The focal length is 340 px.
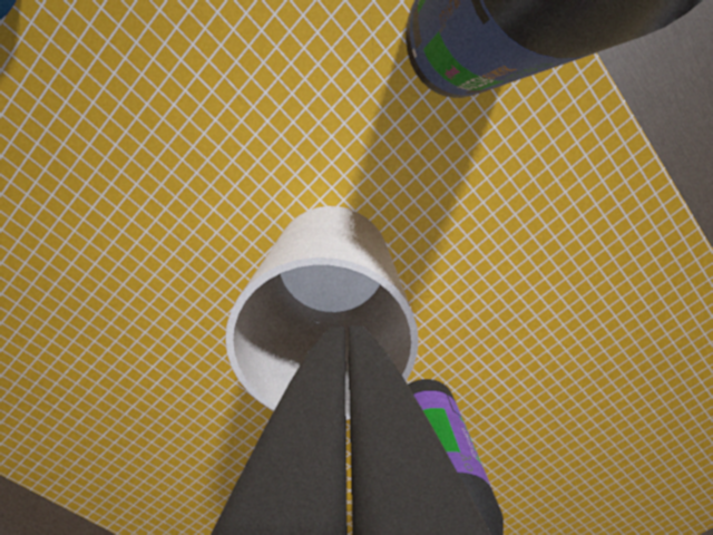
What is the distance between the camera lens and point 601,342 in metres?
0.280

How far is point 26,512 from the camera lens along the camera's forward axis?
1353 millimetres

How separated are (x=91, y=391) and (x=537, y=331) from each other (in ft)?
1.215

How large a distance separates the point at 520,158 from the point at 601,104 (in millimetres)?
57

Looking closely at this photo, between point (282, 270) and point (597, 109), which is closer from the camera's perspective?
point (282, 270)

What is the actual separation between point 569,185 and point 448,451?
19.7 centimetres

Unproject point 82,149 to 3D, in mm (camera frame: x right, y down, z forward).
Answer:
(-175, -75, 217)

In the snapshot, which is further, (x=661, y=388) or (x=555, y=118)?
(x=661, y=388)

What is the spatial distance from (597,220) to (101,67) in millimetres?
337

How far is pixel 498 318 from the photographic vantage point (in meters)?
0.269

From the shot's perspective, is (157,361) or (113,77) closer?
(113,77)

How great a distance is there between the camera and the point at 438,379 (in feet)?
0.947

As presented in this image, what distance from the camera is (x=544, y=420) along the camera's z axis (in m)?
0.308

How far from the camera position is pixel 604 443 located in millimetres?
320

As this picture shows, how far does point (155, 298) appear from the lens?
0.835 feet

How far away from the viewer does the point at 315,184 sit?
229mm

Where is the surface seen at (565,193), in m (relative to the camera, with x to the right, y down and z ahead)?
(0.145, -0.051, 0.236)

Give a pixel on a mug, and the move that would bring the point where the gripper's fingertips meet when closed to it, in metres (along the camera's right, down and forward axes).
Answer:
[318,301], offset (-0.025, -0.003, 0.121)
